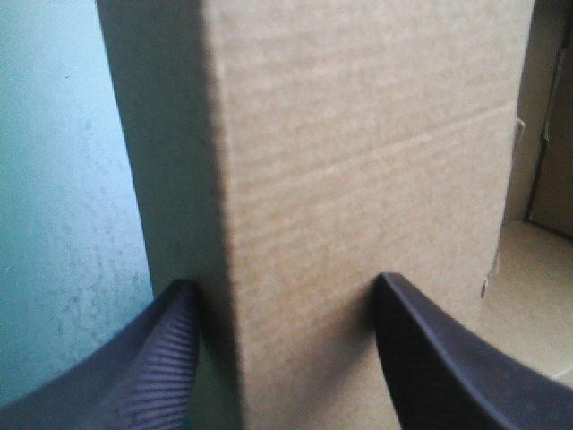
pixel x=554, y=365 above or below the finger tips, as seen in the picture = below
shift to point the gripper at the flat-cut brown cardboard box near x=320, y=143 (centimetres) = right 0.6, then up 4.9
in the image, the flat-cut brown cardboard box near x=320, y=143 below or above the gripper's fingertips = above
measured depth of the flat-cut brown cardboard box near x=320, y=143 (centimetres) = 9.3
